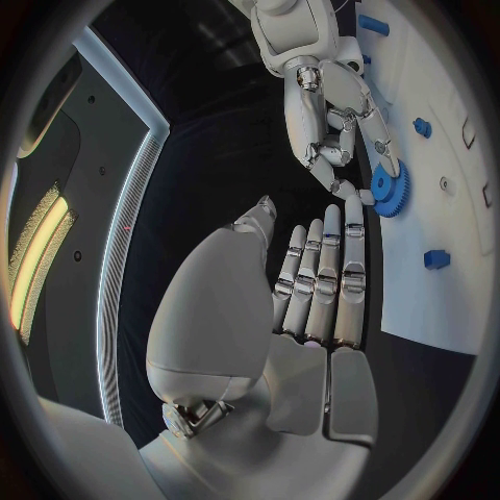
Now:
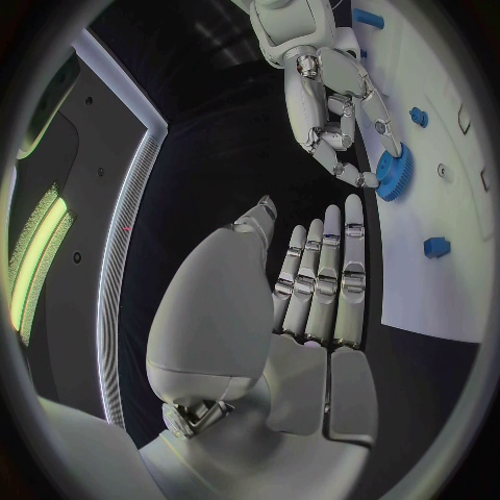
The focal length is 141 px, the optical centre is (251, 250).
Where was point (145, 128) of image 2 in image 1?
[147, 128]
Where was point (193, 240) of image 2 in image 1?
[193, 240]
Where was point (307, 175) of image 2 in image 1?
[308, 178]
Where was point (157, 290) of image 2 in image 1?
[157, 289]
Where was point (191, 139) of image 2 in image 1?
[192, 139]
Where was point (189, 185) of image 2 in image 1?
[190, 186]
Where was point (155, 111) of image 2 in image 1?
[157, 112]
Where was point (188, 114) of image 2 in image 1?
[189, 114]
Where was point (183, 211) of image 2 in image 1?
[184, 212]
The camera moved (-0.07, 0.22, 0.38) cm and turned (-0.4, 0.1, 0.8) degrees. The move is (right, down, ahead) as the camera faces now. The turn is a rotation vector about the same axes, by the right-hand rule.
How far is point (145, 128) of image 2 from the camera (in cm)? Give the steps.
In image 1: (147, 128)
Lens distortion: too large to triangulate
Estimated depth ≈ 106.8 cm
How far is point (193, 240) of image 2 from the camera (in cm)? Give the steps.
In image 1: (193, 240)
Lens distortion: small
Without the rotation = (193, 240) rotated by (0.4, -0.1, -0.8) degrees = (193, 240)
Disparity in x = 193 - 193 = 0 px, too small to triangulate
Estimated depth ≈ 78.0 cm
